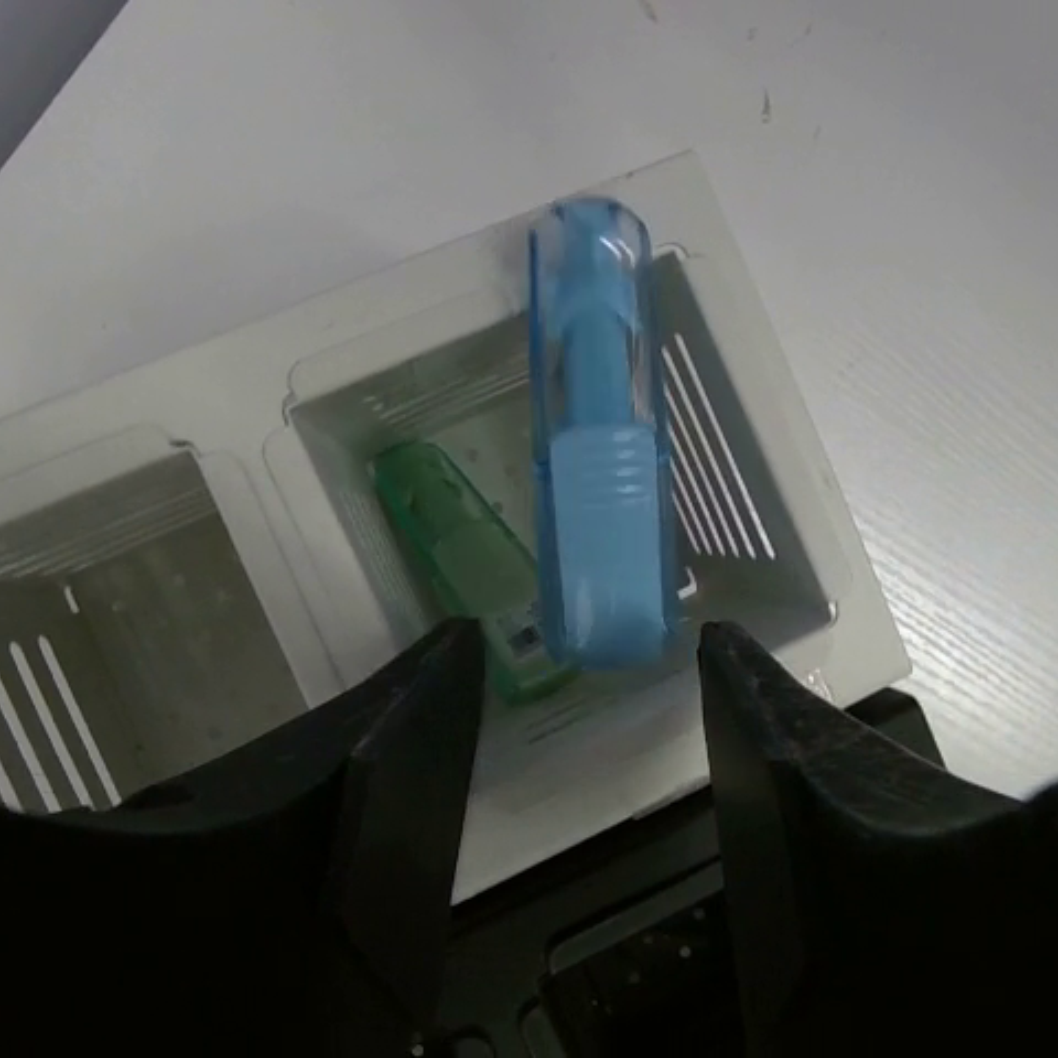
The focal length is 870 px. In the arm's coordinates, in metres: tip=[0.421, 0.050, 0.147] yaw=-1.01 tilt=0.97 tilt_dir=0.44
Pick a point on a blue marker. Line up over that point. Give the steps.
Blue marker: pixel (609, 607)
Spot straight below the gripper: (589, 635)
Offset right in the image ≈ 0.001 m
Offset up in the image ≈ 0.005 m
Image right, in the arm's axes = (cos(yaw), sin(yaw)) = (cos(-1.01), sin(-1.01)) = (0.532, -0.847)
Image up, in the arm's axes = (-sin(yaw), cos(yaw)) = (0.847, 0.532)
Move = offset right · image right + offset up · image up = 0.001 · (0.532, -0.847) + 0.005 · (0.847, 0.532) = (0.005, 0.002) m
New position = tip + move = (0.421, 0.050) + (0.005, 0.002) = (0.426, 0.052) m
Distance to move = √(0.005² + 0.002²) = 0.005 m
Lined up already (within 0.02 m)? 0.005 < 0.02, so yes
